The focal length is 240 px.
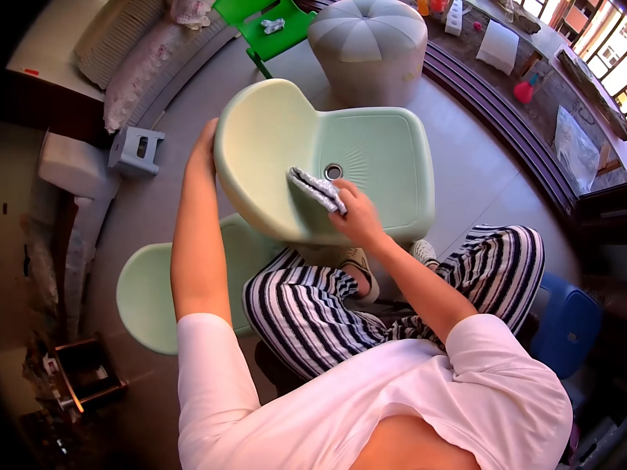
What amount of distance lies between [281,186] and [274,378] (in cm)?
40.6

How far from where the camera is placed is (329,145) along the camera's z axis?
55.7cm

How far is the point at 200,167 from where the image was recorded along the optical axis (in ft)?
1.048

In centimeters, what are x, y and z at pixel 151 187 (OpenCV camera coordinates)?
(-98.4, -28.6, 120.3)

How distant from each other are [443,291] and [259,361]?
1.274 ft

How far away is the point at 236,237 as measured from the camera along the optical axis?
2.049ft

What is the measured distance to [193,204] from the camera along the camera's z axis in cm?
30.3

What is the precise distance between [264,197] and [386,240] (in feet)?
0.715

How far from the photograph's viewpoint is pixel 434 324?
33.6cm

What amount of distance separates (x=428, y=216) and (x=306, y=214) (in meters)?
0.272

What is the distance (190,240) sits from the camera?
285 mm

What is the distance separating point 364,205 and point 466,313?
0.250 metres

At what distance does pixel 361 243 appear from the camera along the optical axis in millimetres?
411

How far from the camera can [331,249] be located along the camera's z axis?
2.694 feet

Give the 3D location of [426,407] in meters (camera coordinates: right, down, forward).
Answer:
(0.104, 0.165, 0.166)

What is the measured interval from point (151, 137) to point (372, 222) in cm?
131.2

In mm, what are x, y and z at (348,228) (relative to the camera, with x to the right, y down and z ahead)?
(60, -11, 413)

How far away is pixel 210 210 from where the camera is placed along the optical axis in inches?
12.45
